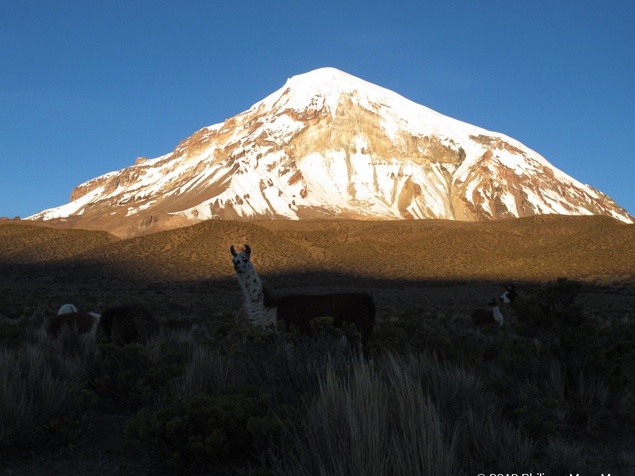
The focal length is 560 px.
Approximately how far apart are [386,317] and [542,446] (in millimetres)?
17543

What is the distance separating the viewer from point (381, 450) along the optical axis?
11.0ft

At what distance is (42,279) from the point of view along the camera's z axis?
191ft

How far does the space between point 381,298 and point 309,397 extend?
107 ft

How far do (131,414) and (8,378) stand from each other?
49.2 inches

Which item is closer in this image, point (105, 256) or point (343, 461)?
point (343, 461)

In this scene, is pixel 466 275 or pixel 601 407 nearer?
pixel 601 407

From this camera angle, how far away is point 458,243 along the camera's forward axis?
258 ft

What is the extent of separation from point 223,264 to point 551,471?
207ft

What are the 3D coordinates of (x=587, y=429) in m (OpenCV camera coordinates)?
(2.49, 1.76, 5.17)

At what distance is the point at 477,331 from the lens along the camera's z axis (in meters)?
14.6

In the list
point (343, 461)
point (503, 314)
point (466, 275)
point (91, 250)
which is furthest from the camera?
point (91, 250)

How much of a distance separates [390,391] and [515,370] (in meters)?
2.99

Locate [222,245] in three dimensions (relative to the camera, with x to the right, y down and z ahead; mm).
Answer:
(-12172, 1019, 72007)

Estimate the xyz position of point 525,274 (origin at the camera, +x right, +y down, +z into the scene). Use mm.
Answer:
(21079, 3733, 56873)

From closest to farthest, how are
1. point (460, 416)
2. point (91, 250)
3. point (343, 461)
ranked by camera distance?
1. point (343, 461)
2. point (460, 416)
3. point (91, 250)

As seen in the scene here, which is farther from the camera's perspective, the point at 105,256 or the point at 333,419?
the point at 105,256

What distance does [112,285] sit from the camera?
54.6 metres

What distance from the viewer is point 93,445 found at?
489cm

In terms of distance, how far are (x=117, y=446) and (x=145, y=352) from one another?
182 cm

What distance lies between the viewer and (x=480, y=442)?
13.7 ft

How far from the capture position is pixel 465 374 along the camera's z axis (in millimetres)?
5178

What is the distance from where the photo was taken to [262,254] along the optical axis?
69.5 metres
